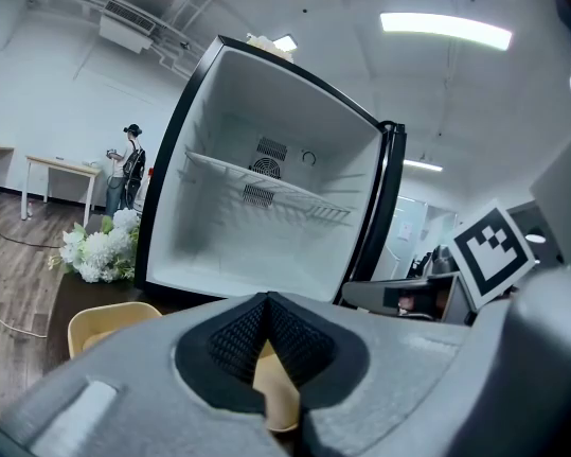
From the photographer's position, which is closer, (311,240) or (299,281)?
(299,281)

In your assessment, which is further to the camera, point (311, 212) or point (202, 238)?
point (311, 212)

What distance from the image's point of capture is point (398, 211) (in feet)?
13.364

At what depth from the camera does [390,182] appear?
12.21 inches

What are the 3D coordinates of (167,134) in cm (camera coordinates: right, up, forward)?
(-16.8, 13.5, 17.2)

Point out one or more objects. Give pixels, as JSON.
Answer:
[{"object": "tan container", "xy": [275, 385]}]

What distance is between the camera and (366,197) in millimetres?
339

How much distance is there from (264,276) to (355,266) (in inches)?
8.38

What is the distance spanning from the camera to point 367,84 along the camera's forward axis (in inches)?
89.74

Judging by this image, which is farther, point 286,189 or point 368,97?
point 368,97

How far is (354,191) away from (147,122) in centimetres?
346.3

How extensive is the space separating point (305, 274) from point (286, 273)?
2.35 inches

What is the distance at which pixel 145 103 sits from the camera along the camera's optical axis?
1701 millimetres

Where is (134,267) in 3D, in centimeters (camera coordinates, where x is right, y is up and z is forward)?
(-29.1, -8.4, 23.3)

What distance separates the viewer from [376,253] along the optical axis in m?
0.329

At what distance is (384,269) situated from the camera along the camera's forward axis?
349 mm

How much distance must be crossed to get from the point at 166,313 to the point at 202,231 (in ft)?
0.799

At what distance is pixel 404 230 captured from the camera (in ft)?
13.065
